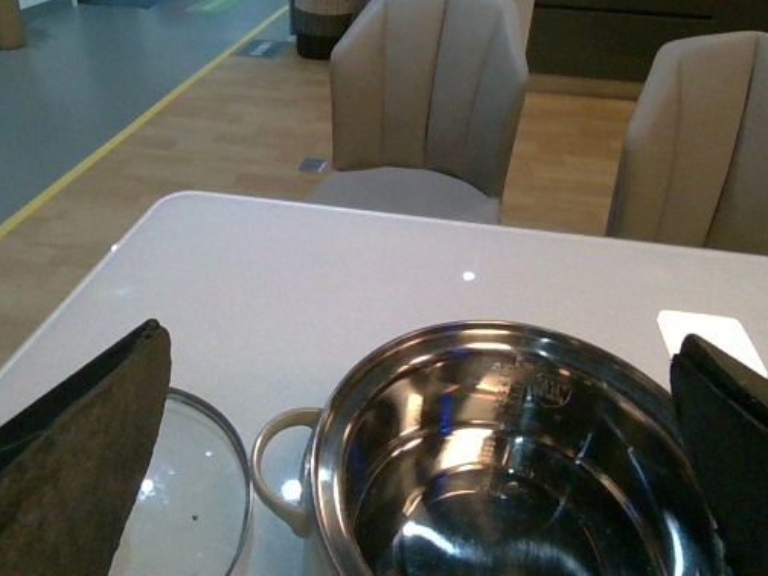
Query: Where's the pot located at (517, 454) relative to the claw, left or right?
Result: Right, that's it.
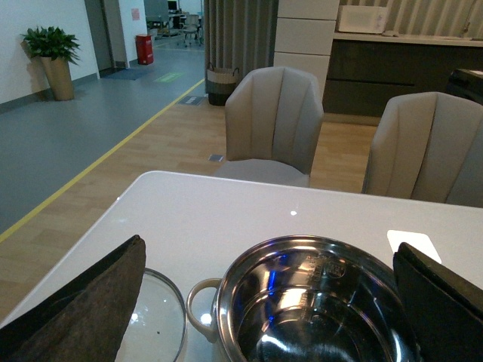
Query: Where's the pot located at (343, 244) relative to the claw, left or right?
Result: Right, that's it.
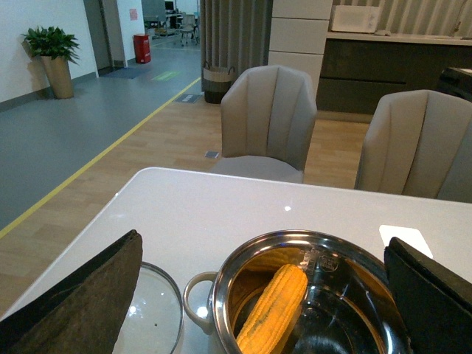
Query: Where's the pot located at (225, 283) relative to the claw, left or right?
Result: Left, that's it.
